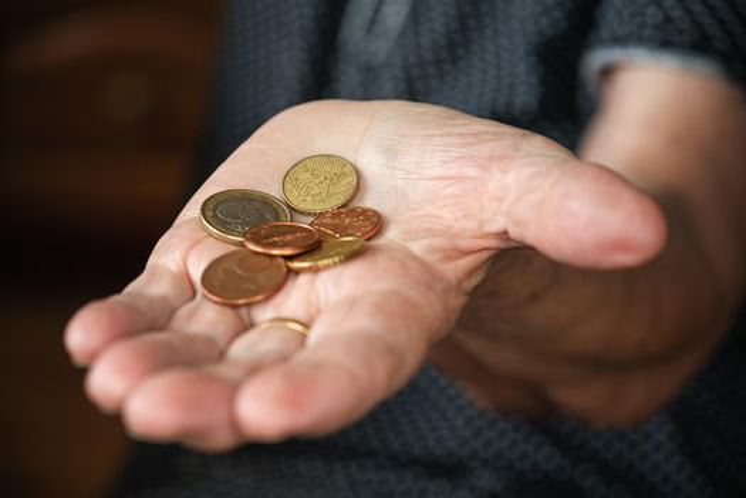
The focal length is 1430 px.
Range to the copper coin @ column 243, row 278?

34.8 cm.

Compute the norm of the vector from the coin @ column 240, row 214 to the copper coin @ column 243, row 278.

2.9 cm.

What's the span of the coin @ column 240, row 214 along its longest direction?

2.3 cm.

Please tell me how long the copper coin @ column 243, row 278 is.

2.1 cm.

